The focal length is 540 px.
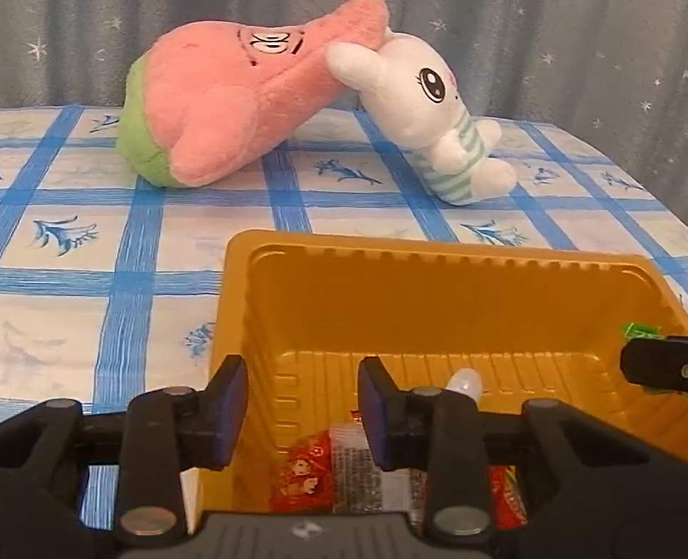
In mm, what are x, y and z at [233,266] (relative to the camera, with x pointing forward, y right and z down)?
(258, -54, -6)

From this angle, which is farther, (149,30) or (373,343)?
(149,30)

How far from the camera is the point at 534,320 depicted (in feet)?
1.042

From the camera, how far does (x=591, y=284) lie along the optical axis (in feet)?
1.017

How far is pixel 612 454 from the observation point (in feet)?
0.265

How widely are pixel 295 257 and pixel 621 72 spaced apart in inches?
28.50

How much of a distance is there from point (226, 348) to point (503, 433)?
0.480ft

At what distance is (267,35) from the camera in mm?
413

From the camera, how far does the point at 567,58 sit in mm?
715

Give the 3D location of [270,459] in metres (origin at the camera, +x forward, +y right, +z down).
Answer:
(0.232, -0.032, 0.082)

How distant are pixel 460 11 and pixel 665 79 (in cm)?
40.8

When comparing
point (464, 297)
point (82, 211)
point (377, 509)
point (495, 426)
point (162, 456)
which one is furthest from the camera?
point (82, 211)

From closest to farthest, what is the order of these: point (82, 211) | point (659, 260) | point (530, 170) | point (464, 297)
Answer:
point (464, 297) → point (82, 211) → point (659, 260) → point (530, 170)

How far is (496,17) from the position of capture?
23.26 inches

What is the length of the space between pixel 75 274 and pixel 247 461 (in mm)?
206

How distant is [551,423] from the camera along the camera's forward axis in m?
0.090

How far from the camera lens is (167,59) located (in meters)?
0.377

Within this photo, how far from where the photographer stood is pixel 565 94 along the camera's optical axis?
0.754 m

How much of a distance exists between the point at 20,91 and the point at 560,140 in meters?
0.707

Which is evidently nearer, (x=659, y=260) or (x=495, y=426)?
(x=495, y=426)

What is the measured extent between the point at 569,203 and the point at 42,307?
48.4 centimetres

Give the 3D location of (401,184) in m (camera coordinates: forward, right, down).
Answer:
(0.491, 0.054, -0.088)

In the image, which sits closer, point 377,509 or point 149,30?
point 377,509
